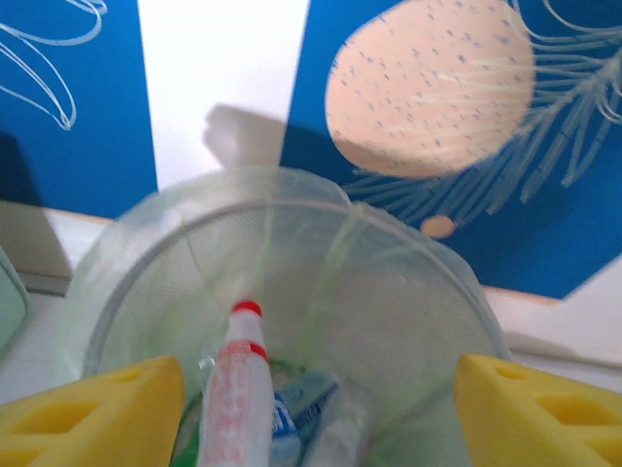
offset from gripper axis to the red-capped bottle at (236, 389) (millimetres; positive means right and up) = [-58, -154]
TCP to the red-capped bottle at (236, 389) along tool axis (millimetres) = 133
